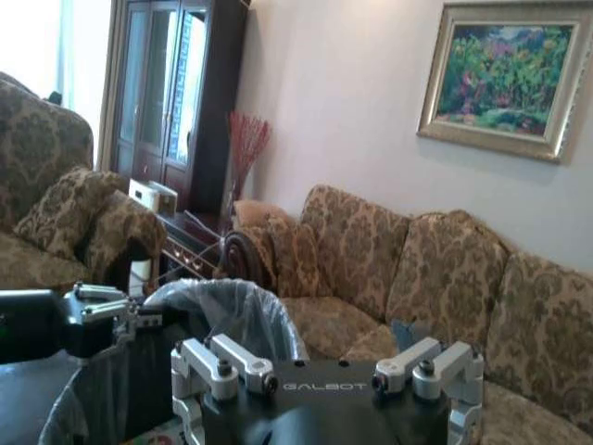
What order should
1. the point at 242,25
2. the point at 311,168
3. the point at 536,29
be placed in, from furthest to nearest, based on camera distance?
the point at 242,25
the point at 311,168
the point at 536,29

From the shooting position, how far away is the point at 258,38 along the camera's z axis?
289.9 cm

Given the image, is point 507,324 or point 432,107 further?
point 432,107

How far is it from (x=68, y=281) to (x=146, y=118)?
234.0cm

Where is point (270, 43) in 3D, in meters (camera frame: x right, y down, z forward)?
(-0.275, -1.294, 2.820)

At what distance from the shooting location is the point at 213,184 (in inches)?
118.25

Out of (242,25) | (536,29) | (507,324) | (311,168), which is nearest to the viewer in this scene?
(507,324)

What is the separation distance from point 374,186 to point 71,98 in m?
3.420

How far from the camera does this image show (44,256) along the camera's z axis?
1324mm

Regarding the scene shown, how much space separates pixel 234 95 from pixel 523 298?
8.621 feet

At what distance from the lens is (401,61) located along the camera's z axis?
2.163m

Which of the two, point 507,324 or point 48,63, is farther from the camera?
point 48,63

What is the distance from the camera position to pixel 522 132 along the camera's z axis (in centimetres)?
177.2

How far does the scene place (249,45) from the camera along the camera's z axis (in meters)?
2.956

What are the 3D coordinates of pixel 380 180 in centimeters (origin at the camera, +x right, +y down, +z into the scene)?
(59.7, -26.2, 223.2)

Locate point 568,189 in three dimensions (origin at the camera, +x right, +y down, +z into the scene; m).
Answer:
(1.491, -0.157, 1.662)

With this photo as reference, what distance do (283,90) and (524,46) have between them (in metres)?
1.756

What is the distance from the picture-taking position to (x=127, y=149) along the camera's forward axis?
3.486m

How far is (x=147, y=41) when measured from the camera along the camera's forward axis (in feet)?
10.684

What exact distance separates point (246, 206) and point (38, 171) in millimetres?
1243

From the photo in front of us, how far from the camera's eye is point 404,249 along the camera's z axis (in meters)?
1.859

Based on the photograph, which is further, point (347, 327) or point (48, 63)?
point (48, 63)

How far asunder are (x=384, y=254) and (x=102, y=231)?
1.564 meters
